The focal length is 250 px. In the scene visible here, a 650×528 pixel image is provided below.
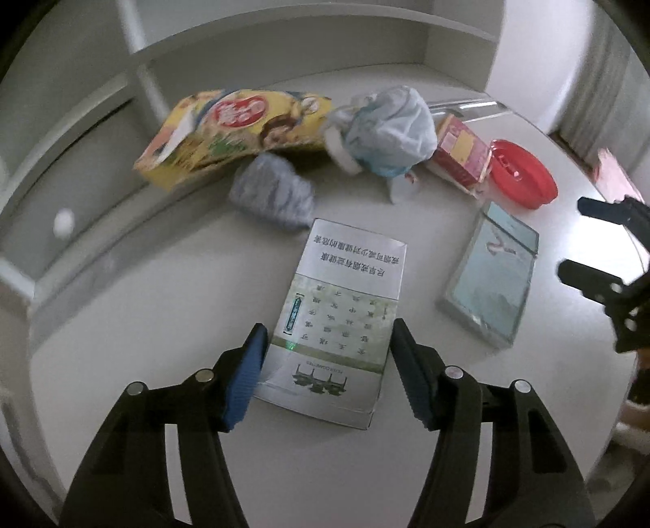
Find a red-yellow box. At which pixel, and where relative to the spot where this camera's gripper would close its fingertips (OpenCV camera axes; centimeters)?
[459, 150], offset (10.4, -12.5, 2.5)

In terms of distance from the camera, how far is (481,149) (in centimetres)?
15.8

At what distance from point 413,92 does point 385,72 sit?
27.8 cm

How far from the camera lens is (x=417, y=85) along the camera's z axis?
290 millimetres

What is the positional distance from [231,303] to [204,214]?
0.077 meters

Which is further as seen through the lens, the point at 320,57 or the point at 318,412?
the point at 320,57

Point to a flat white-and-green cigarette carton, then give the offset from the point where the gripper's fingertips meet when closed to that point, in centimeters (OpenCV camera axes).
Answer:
[339, 321], offset (0.7, -1.0, -1.6)

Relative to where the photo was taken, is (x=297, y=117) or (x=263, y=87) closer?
(x=297, y=117)

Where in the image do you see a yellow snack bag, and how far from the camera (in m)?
(232,130), 0.169 m

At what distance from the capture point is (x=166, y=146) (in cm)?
14.2

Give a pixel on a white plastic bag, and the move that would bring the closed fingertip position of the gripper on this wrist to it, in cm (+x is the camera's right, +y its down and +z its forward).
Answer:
(386, 130), offset (3.8, -11.9, 0.2)

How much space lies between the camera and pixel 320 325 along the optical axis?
0.375 feet

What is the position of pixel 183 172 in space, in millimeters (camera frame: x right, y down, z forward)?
(-88, -59, 129)

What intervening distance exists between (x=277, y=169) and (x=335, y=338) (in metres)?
0.095

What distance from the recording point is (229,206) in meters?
0.170

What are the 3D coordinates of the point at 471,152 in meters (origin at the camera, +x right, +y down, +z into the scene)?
(0.116, -0.092, 0.157)

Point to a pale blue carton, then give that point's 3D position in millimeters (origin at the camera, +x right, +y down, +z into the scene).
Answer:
(492, 276), at (103, 5, 128)

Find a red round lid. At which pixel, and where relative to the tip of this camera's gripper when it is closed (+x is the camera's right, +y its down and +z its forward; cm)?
(522, 173), offset (20.2, -13.1, 4.8)

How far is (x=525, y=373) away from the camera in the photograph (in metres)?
0.110

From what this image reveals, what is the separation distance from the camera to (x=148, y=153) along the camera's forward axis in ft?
0.446

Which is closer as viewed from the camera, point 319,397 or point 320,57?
point 319,397

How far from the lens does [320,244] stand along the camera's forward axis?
0.444ft

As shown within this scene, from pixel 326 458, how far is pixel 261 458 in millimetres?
33
